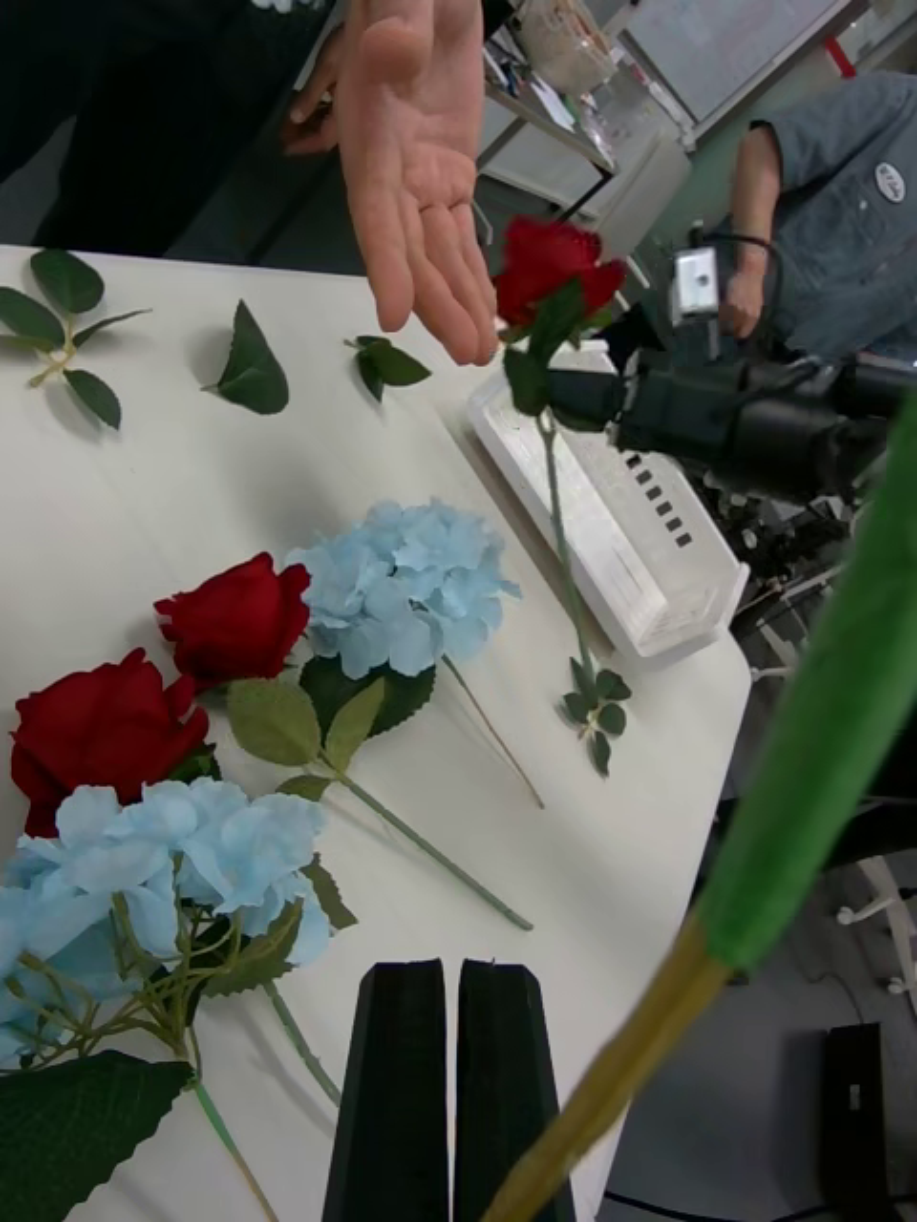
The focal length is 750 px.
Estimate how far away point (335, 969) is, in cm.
41.2
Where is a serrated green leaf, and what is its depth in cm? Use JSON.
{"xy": [262, 718], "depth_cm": 40.6}
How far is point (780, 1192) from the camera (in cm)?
190.4
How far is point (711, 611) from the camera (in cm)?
85.9
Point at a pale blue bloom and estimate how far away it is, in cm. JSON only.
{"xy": [409, 592], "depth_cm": 48.4}
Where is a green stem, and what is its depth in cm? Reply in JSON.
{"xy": [277, 1003], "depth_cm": 36.6}
